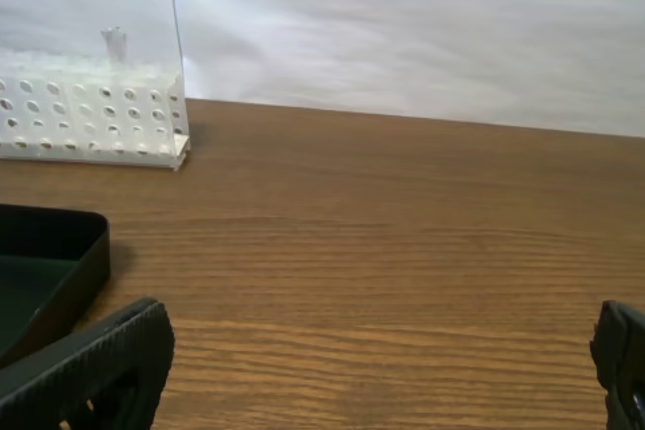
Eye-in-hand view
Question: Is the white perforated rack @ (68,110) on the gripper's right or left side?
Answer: left

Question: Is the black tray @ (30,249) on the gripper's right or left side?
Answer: left

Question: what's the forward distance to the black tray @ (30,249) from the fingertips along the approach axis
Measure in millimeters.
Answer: 159 millimetres

